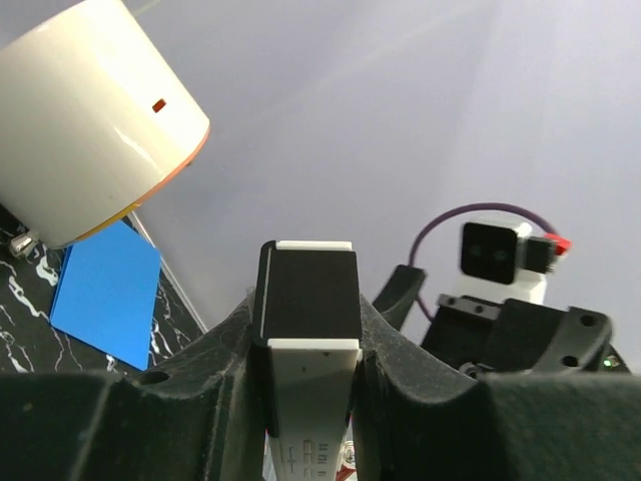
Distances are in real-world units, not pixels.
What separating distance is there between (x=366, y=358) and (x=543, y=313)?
0.699 feet

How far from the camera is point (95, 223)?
438mm

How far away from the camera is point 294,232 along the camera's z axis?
2.655 feet

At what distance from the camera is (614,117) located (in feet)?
2.31

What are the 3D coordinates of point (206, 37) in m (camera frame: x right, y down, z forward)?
(-0.193, -0.345, 0.733)

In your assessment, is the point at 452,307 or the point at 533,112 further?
the point at 533,112

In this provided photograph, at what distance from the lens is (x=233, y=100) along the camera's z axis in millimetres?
756

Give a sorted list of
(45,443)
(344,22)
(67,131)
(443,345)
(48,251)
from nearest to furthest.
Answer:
1. (45,443)
2. (443,345)
3. (67,131)
4. (48,251)
5. (344,22)

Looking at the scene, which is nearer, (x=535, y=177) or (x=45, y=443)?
(x=45, y=443)

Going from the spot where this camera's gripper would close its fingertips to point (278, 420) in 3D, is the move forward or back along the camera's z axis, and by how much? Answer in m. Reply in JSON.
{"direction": "back", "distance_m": 0.041}

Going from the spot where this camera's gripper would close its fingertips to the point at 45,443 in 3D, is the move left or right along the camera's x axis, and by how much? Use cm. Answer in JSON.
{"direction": "left", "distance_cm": 1.6}

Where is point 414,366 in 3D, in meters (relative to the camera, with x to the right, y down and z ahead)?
(0.018, 0.024, 0.082)

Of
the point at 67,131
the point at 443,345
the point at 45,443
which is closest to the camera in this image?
the point at 45,443

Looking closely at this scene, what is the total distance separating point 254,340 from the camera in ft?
0.28

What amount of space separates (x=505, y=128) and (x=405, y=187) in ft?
0.62

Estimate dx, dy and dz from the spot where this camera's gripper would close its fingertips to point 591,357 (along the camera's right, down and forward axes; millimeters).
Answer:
(142, 40, 69)

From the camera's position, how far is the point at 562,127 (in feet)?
2.35

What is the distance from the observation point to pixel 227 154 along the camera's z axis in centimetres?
78.2

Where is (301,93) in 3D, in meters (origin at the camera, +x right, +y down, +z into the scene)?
(-0.031, -0.251, 0.742)

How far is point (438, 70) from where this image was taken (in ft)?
2.34

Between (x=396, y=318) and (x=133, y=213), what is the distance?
2.144ft

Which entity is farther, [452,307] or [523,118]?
[523,118]

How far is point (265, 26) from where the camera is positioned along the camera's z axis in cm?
72.0

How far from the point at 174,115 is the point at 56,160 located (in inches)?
4.79

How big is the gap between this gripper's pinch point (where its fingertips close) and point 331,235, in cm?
65.6

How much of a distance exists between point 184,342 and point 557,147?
70.7cm

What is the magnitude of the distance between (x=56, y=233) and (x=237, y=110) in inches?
15.83
